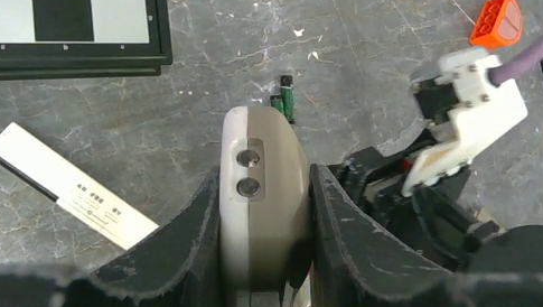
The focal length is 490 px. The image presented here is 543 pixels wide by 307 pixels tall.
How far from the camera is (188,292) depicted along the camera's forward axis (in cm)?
6.7

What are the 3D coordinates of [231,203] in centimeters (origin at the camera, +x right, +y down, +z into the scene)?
(-0.9, 1.1, 10.7)

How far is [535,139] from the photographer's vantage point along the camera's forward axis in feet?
1.848

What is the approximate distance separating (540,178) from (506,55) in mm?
149

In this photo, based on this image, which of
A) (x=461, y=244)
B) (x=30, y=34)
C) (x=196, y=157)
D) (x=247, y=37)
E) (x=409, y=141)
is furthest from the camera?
(x=409, y=141)

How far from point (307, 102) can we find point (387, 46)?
115 millimetres

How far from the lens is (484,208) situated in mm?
498

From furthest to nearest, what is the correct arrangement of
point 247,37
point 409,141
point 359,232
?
1. point 409,141
2. point 247,37
3. point 359,232

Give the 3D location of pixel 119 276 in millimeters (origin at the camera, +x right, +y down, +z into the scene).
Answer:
(-22, 18, 73)

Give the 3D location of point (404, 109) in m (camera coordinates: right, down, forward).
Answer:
(0.132, -0.044, 0.476)

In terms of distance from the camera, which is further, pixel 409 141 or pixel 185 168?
pixel 409 141

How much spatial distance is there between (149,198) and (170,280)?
0.297 m

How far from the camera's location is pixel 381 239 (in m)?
0.091

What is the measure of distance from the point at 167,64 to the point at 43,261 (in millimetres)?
154

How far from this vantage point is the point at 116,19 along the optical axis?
1.051ft

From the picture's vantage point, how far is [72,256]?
1.088ft

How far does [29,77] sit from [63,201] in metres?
0.090

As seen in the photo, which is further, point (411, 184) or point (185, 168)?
point (185, 168)

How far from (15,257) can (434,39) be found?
1.410 ft

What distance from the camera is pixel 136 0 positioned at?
0.327 meters

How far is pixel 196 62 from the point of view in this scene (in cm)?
38.3

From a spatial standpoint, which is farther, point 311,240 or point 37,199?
point 37,199

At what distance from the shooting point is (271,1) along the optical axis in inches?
16.46
